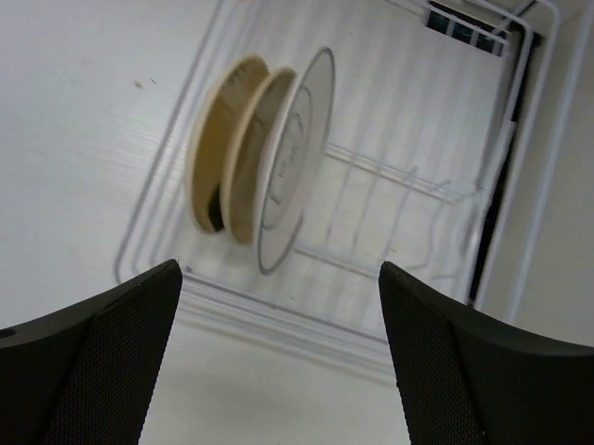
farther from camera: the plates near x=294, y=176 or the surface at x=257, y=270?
The surface at x=257, y=270 sits farther back.

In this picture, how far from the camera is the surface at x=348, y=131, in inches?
I'd estimate 16.2in.

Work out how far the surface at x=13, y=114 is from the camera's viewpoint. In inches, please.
Roughly 14.0in from the viewpoint.

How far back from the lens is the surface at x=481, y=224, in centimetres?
It's roughly 43.1cm from the lens.

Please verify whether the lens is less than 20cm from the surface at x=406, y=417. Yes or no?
Yes

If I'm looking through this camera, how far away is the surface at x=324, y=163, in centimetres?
About 40.3cm from the camera.

